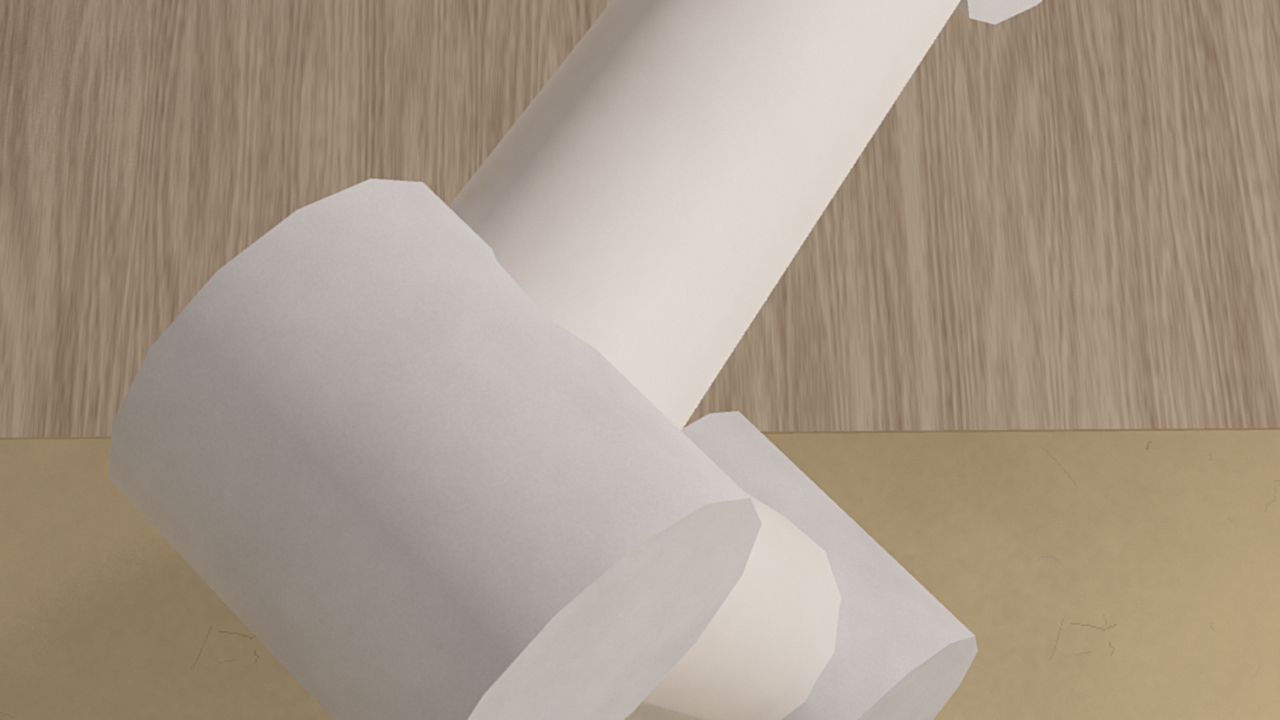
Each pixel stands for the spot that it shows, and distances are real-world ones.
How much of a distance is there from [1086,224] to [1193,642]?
2.950 feet

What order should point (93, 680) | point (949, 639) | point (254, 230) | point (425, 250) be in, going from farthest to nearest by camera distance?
point (254, 230) > point (93, 680) > point (949, 639) > point (425, 250)

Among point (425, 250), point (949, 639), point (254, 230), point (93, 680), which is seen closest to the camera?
point (425, 250)

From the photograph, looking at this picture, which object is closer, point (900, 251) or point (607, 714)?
point (607, 714)

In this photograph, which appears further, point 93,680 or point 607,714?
point 93,680

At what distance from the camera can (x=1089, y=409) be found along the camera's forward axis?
1.861m

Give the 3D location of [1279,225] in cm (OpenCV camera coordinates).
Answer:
(43.2, -9.1, 192.8)

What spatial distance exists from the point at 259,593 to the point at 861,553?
329mm

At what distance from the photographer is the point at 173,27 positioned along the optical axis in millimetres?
1987

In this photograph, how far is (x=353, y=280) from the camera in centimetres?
61.6

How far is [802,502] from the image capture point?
2.995 ft

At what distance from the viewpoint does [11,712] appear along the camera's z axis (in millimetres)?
1033

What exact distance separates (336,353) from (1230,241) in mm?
1395

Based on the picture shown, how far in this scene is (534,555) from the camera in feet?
1.927

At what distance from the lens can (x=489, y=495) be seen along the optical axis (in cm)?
59.3

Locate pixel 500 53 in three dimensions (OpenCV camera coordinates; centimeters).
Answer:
(-9.7, -21.3, 198.2)

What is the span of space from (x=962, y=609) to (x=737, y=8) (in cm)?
39.9

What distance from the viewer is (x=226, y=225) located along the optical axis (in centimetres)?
191.4

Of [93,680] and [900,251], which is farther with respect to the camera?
[900,251]

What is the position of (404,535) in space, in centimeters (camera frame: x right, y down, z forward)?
(-4.9, 3.7, 59.4)

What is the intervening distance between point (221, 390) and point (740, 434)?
1.116ft

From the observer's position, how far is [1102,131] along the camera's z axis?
1960 mm

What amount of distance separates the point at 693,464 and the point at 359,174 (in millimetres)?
1339
